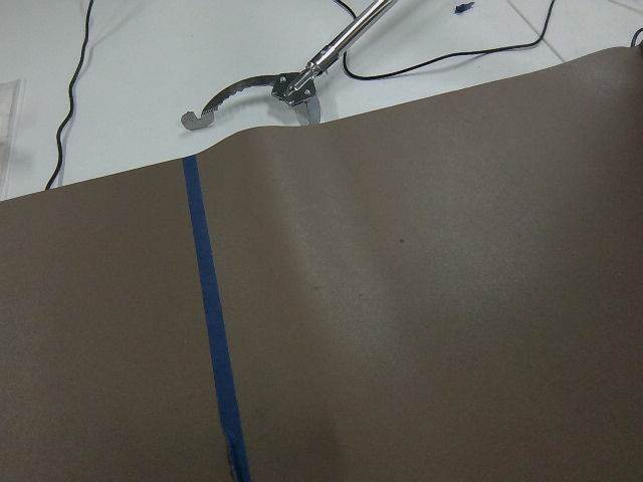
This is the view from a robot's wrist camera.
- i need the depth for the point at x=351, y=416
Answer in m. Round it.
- It's 0.24 m away.
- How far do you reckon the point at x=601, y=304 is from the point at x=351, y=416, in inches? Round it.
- Estimated: 6 in.
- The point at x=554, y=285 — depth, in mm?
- Somewhere near 268 mm.
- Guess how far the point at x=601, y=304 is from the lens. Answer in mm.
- It's roughly 260 mm from the lens.
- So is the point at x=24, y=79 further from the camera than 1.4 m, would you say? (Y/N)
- N
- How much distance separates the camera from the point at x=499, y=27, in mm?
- The camera is 573 mm from the point at x=499, y=27.
